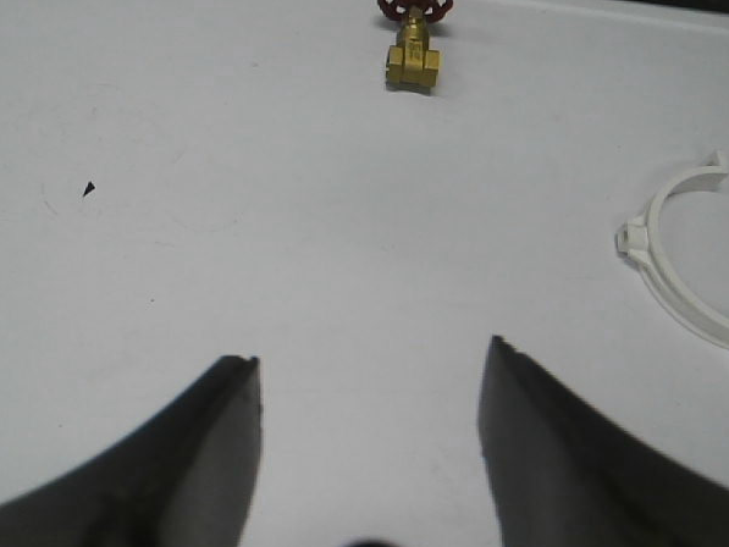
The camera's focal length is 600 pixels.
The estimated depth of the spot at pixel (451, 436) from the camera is 0.31 m.
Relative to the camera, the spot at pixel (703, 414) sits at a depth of 0.33 m.
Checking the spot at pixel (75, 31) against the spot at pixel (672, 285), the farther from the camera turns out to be the spot at pixel (75, 31).
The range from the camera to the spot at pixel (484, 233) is 0.37 m.
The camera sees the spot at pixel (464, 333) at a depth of 0.34 m.
